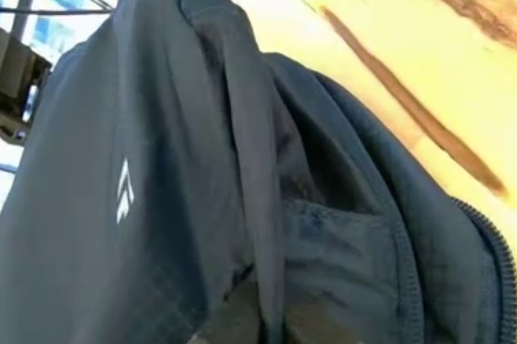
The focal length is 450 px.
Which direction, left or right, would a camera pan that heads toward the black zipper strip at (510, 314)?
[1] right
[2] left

1

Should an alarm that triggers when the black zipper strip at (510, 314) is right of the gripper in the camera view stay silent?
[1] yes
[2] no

2

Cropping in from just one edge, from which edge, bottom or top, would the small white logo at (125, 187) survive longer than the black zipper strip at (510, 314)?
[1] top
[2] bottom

2

